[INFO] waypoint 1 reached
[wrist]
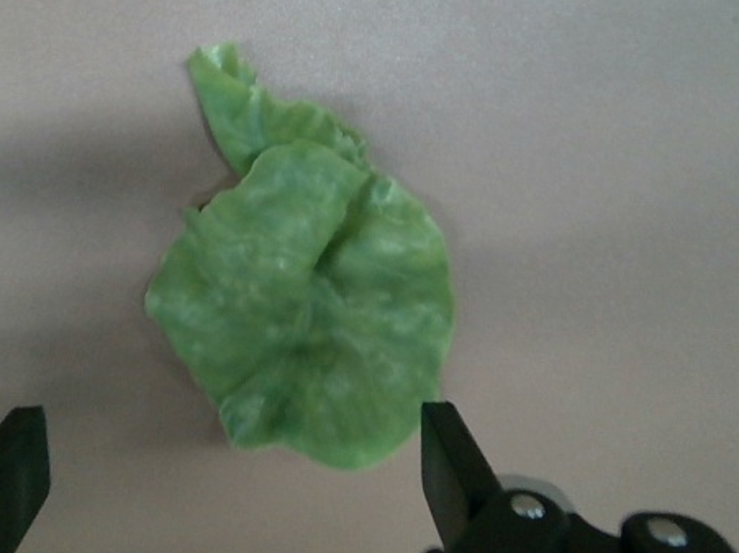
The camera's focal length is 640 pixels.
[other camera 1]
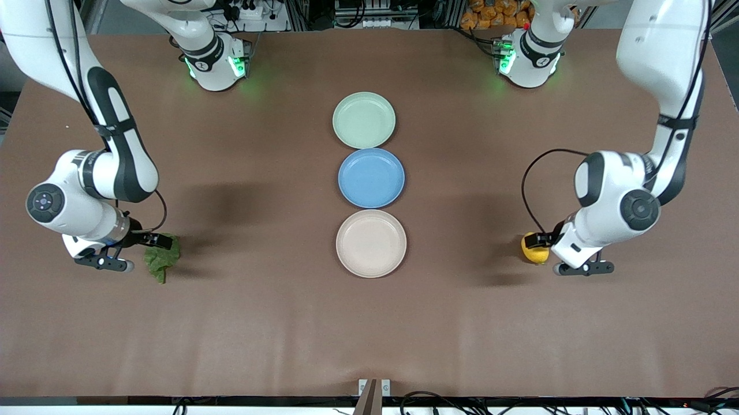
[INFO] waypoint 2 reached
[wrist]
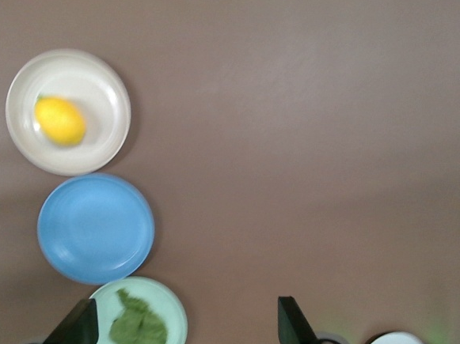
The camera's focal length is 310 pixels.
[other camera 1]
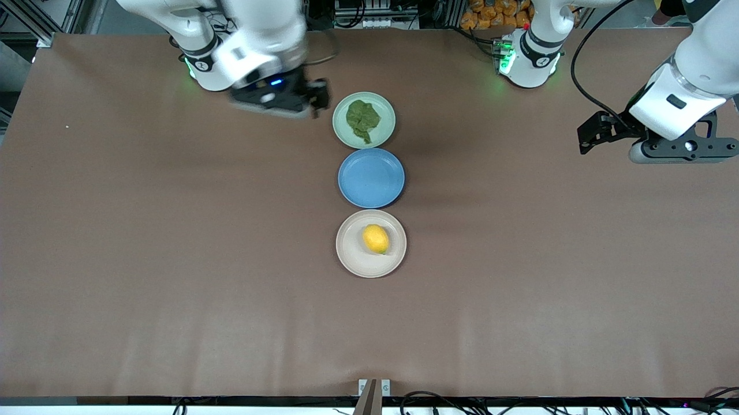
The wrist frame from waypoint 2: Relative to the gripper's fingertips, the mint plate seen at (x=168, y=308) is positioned 61 mm to the left, 211 mm down and 388 mm forward.
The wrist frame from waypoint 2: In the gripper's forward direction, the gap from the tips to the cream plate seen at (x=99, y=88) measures 368 mm.
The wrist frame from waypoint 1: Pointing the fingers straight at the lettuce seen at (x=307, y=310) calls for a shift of 21 mm to the right and 14 mm up.
